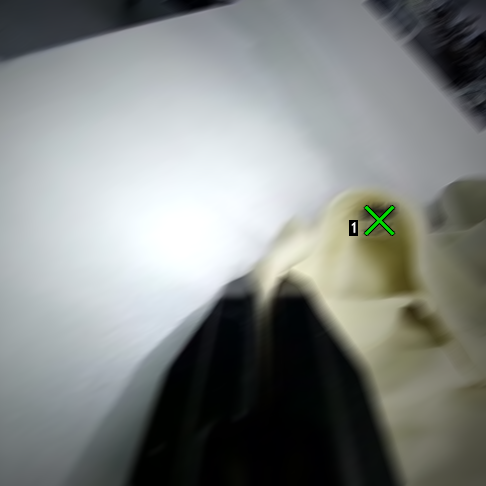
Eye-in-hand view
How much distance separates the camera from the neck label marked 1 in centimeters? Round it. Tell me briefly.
About 13 cm from the camera.
